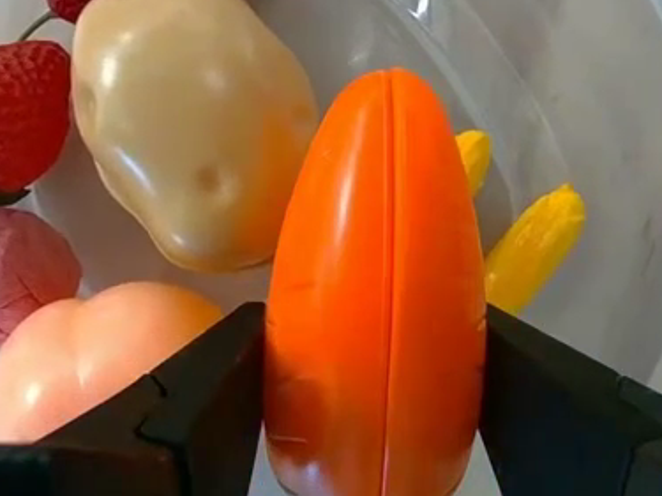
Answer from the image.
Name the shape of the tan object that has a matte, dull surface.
It's shiny, not matte; a lumpy oval
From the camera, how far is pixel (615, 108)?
Approx. 13.3 cm.
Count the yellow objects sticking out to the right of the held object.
There are two yellow objects.
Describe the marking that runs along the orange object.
a straight lengthwise seam
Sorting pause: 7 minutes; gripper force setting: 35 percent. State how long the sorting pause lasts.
The sorting pause lasts 7 minutes.
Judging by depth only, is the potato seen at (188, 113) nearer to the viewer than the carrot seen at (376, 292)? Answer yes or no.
No.
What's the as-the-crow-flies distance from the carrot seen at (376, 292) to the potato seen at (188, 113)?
Approx. 5.1 cm.
